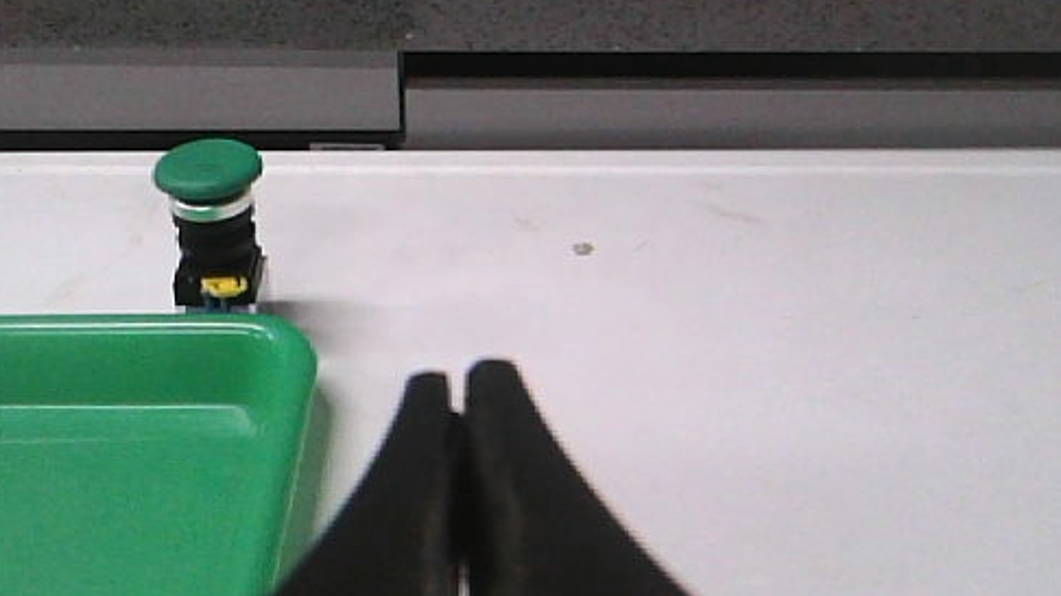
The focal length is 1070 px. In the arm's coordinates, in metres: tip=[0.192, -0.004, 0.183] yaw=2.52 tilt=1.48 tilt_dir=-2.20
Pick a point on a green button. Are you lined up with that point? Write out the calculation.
Green button: pixel (208, 169)
Where the gripper would land if lowered straight down: below the picture
Offset right in the picture ≈ -0.092 m
Offset up in the picture ≈ 0.252 m
Picture right, in the arm's axes = (cos(yaw), sin(yaw)) = (cos(2.52), sin(2.52)) = (-0.813, 0.582)
Picture up, in the arm's axes = (-sin(yaw), cos(yaw)) = (-0.582, -0.813)
Move = offset right · picture right + offset up · picture up = -0.092 · (-0.813, 0.582) + 0.252 · (-0.582, -0.813) = (-0.072, -0.258) m
Target = tip + move = (0.192, -0.004) + (-0.072, -0.258) = (0.120, -0.262) m
Length of the move = √((-0.072)² + (-0.258)²) = 0.268 m
Lined up (within 0.02 m)? 0.268 ≥ 0.02, so no
